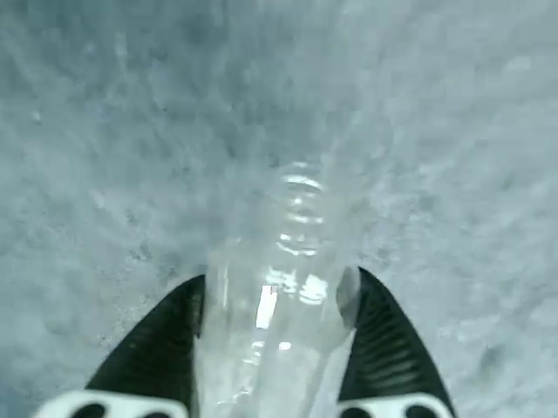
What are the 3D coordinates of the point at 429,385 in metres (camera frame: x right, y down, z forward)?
(0.029, 0.036, 0.081)

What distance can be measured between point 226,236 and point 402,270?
3.00 inches

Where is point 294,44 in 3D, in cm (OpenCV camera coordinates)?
(0.2, -5.6, 13.4)

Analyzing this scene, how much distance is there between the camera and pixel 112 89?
0.448 feet

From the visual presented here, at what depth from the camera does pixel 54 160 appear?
14.4cm

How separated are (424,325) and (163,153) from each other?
0.441 feet

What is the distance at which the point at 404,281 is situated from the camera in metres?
0.17

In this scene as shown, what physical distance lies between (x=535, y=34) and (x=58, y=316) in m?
0.21

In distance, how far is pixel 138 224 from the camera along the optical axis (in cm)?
15.5

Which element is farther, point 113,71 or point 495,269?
point 495,269

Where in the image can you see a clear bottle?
[291,252]

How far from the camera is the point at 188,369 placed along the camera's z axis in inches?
3.45

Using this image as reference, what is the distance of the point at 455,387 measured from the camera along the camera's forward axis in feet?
0.63

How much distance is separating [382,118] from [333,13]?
40mm

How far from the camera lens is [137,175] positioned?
0.15 metres

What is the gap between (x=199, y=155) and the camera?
5.77 inches

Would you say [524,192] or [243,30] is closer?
[243,30]
